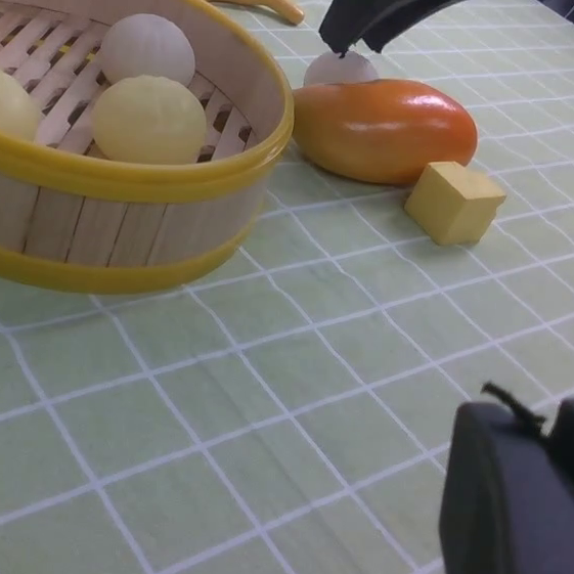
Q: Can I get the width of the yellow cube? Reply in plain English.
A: The yellow cube measures 4.7cm across.
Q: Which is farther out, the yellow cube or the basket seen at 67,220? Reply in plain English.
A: Measured from the camera, the farther of the yellow cube and the basket seen at 67,220 is the yellow cube.
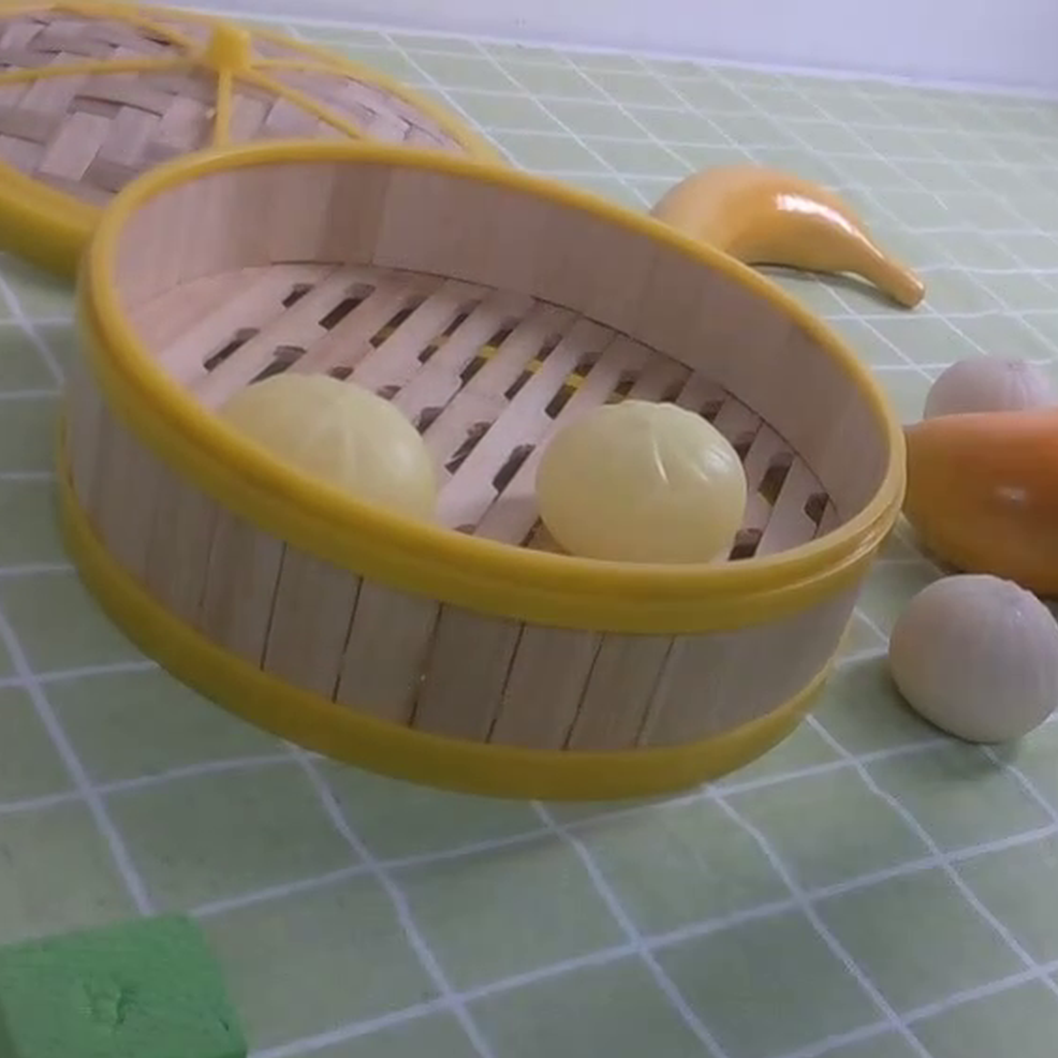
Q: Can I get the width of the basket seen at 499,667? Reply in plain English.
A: The basket seen at 499,667 measures 19.7cm across.
